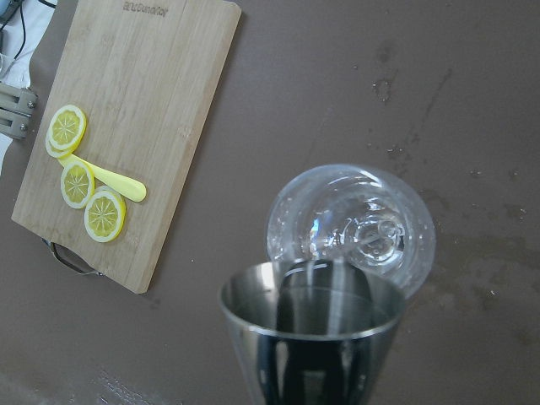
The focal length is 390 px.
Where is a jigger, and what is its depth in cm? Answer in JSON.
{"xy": [312, 325], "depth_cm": 19.7}
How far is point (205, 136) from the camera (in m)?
0.427
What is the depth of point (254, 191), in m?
0.398
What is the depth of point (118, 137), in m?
0.455
